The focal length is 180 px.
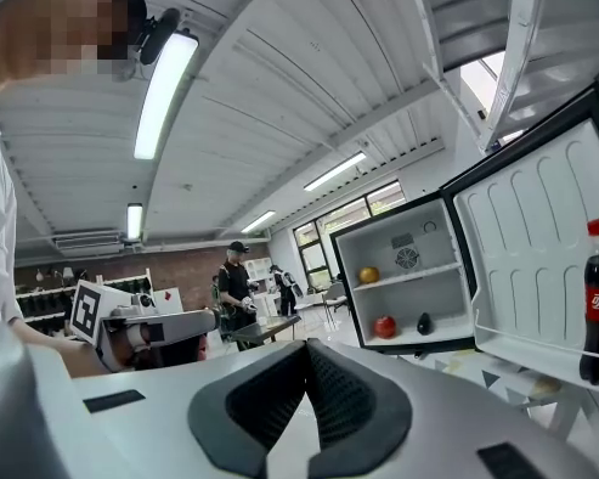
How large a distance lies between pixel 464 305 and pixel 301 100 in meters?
2.253

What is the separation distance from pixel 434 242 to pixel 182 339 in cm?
78.1

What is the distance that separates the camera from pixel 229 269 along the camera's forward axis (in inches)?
90.66

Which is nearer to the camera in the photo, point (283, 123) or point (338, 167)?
point (283, 123)

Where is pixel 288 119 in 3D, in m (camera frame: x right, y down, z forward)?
(-0.141, -1.450, 2.015)

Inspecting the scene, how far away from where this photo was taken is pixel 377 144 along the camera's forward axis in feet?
9.544

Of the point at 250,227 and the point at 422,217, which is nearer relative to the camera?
the point at 422,217

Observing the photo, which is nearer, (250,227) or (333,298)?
(333,298)

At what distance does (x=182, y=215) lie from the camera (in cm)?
343.8

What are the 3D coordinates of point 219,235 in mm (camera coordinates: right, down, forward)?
(-2093, -121, 4601)

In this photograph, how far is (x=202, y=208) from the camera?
3.481 metres

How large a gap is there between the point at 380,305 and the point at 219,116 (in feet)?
7.256

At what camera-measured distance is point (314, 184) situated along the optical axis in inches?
121.99

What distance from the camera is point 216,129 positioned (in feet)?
6.029

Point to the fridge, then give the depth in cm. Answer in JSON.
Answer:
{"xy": [412, 291], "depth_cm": 65.7}

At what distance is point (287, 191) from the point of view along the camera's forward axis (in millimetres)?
3845

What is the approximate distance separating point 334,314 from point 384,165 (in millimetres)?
3405

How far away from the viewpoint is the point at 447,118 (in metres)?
2.158
